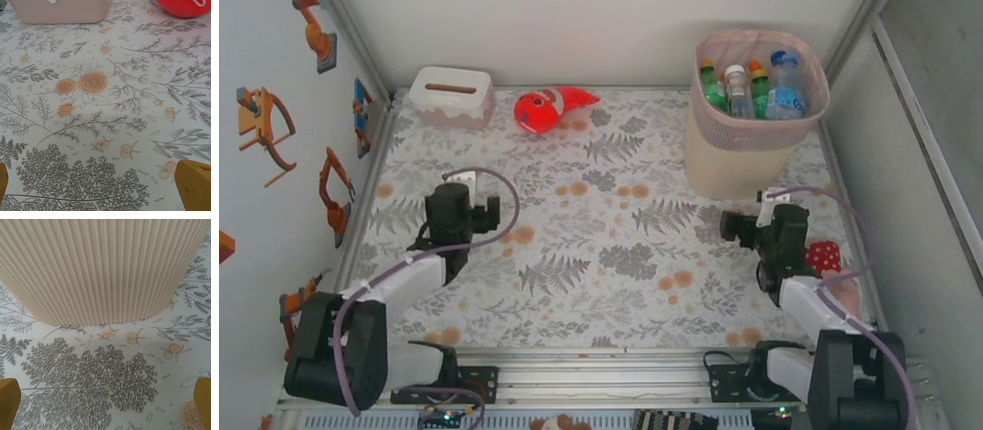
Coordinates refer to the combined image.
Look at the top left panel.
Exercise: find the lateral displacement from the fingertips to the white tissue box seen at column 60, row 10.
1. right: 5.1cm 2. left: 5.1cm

2

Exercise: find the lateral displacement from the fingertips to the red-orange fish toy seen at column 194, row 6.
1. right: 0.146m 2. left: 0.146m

1

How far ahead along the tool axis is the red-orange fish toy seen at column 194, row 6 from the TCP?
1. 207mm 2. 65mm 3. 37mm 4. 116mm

1

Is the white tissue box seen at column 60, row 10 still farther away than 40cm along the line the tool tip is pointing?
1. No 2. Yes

1

